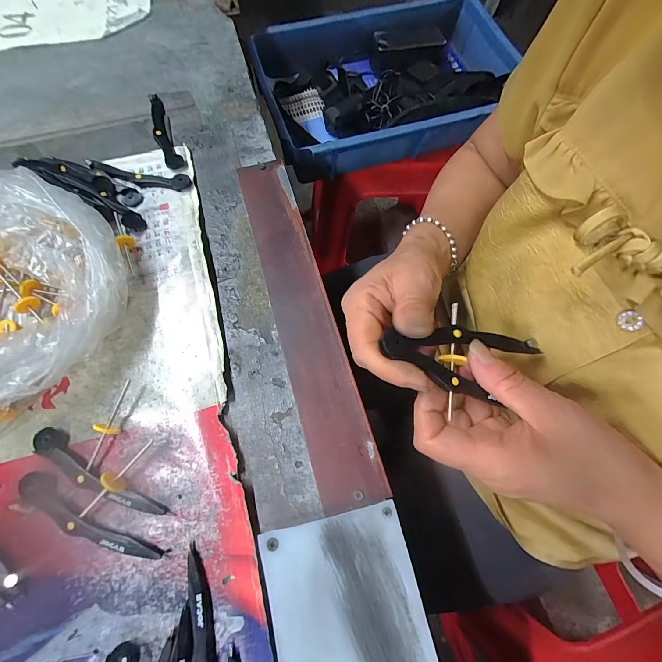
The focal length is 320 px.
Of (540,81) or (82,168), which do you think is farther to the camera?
(82,168)

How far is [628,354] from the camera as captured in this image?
19.8 centimetres

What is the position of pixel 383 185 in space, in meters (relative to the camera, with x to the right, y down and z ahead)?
(0.098, -0.269, 0.598)

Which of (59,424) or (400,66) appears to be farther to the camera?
(400,66)

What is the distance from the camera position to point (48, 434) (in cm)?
23.9

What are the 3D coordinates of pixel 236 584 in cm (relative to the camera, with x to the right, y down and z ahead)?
(-6.2, 16.7, 21.4)

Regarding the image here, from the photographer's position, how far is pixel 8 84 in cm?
37.0

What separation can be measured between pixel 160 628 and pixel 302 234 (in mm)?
307

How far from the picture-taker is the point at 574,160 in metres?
0.19

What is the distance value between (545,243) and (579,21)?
127mm

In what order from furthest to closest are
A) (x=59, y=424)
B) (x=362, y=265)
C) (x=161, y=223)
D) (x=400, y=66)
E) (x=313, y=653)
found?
(x=400, y=66) → (x=362, y=265) → (x=161, y=223) → (x=59, y=424) → (x=313, y=653)

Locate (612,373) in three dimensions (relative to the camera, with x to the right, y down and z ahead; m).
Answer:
(0.174, 0.026, 0.200)

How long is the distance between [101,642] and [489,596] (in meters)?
0.35

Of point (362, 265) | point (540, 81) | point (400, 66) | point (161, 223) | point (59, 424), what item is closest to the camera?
point (540, 81)

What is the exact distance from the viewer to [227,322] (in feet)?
0.91

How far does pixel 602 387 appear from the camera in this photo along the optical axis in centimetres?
20.4

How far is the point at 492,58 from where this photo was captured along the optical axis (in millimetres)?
567

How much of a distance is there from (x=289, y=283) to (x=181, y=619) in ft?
0.82

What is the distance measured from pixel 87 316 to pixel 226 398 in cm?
11.3

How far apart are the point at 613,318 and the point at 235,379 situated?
0.872 ft

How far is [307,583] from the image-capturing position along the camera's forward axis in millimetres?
211

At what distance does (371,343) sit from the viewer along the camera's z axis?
19.8 centimetres

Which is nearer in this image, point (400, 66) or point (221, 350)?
point (221, 350)
